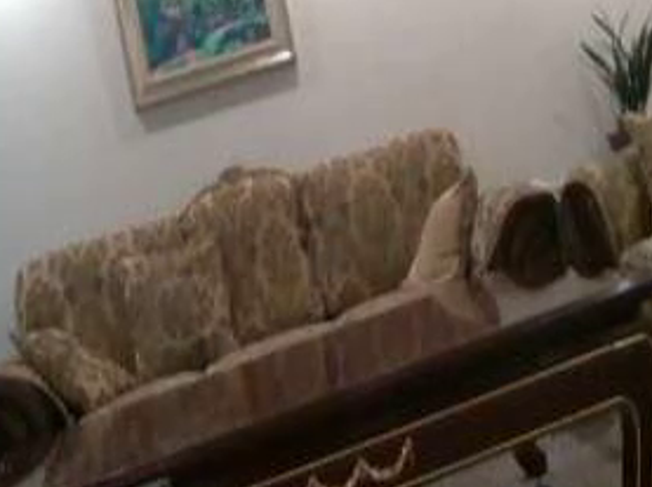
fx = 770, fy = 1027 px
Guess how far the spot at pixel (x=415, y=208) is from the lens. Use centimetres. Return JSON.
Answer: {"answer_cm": 347.4}
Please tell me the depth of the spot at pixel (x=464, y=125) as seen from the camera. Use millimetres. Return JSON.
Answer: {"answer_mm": 3867}
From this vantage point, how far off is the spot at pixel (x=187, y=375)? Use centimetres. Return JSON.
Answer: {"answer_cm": 298.0}
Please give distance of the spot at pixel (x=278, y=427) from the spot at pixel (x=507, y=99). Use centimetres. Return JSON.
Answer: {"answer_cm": 261.9}
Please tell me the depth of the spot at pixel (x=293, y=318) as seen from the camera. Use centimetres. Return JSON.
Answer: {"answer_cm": 334.7}
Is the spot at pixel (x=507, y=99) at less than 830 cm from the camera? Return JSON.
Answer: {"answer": true}
